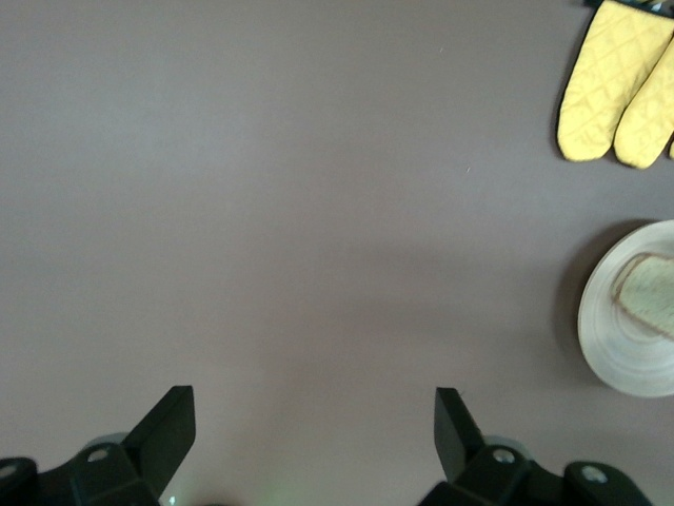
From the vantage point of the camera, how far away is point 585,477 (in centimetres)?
9.5

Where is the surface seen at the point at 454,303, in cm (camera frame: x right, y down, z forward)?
(18.7, 7.5, 66.9)

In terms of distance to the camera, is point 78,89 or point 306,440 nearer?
point 78,89

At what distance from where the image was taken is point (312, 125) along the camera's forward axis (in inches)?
23.55

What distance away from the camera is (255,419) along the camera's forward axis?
671 mm

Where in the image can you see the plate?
[616, 352]

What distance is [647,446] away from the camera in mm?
752

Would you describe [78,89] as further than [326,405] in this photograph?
No

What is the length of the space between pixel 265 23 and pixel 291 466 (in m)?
0.69

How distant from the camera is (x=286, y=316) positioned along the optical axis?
0.65m

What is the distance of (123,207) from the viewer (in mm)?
596

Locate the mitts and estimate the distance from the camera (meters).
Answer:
(616, 85), 0.618 meters

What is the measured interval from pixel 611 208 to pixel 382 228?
383 mm

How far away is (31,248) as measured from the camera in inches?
23.37

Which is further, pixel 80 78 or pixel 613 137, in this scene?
pixel 613 137

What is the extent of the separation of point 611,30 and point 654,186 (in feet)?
0.84

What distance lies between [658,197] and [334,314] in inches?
22.47

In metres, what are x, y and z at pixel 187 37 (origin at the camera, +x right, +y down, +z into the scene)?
(-0.213, -0.307, 0.565)

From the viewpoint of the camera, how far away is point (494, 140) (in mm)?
629
